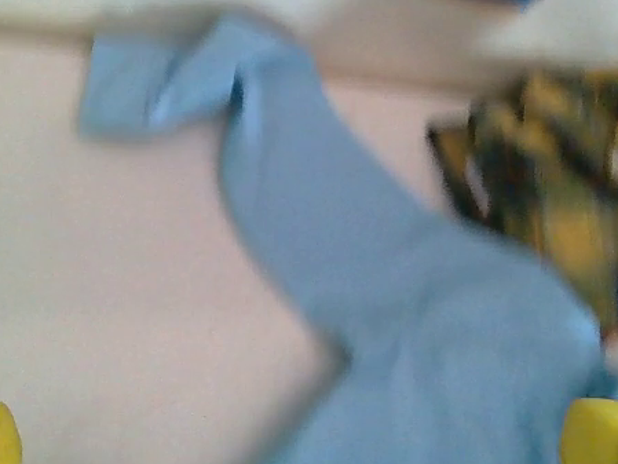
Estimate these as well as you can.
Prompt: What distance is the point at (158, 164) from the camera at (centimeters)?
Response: 43.6cm.

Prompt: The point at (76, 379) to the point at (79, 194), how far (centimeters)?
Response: 13.6cm.

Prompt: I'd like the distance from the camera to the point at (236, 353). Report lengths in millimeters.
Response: 414mm.

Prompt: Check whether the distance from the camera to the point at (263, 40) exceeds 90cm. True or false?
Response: False.

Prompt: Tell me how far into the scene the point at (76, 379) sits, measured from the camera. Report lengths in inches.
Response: 14.3in.

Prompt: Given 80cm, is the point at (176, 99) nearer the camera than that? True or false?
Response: True.

